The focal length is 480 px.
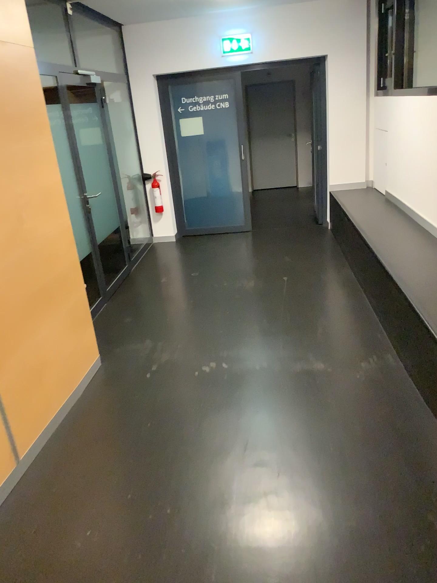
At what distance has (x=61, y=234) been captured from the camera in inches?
115

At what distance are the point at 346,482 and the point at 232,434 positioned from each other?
642 millimetres

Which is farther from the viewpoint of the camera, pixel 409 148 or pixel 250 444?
pixel 409 148

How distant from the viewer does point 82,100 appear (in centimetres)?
425

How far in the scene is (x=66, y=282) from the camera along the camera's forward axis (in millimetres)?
2926

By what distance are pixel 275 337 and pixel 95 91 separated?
2886 mm

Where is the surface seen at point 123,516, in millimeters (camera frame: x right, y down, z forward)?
(-390, 956, 1992)

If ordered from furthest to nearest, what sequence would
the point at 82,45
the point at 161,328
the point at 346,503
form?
the point at 82,45
the point at 161,328
the point at 346,503

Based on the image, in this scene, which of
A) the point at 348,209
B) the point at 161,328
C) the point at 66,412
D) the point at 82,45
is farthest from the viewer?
the point at 348,209

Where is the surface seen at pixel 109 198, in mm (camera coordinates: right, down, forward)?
(-1094, -878, 4879)

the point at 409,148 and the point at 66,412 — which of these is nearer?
the point at 66,412

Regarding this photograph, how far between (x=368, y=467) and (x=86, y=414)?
1579 mm

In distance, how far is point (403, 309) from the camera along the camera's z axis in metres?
3.08

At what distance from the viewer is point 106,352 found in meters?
3.62

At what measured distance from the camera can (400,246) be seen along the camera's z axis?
12.1ft

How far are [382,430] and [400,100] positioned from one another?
10.7 ft

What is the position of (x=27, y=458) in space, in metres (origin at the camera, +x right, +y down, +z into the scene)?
(-0.94, 0.85, 2.38)

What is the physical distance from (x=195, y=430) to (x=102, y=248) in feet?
8.33

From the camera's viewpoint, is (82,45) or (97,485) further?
(82,45)

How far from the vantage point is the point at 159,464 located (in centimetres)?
230

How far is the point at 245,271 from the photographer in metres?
4.99

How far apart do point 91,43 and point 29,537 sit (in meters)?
4.26

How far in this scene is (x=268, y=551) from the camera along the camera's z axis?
1758mm
